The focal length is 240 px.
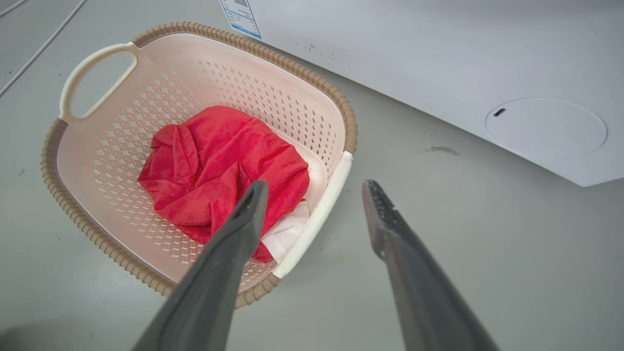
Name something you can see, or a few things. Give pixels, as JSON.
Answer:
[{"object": "round cover", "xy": [545, 129]}]

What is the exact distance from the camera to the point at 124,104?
0.308 metres

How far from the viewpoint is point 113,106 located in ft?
1.008
